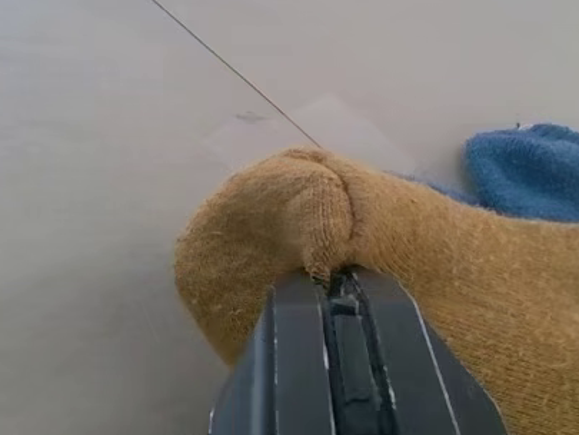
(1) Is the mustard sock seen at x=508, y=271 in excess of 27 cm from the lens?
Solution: No
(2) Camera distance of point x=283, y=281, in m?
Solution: Approx. 0.093 m
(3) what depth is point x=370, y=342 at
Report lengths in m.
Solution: Approx. 0.071 m
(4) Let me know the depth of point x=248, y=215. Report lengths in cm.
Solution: Approx. 10.0 cm
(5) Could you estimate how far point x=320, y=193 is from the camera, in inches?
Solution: Approx. 3.7 in
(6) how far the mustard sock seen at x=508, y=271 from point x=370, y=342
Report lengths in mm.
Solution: Approx. 50 mm
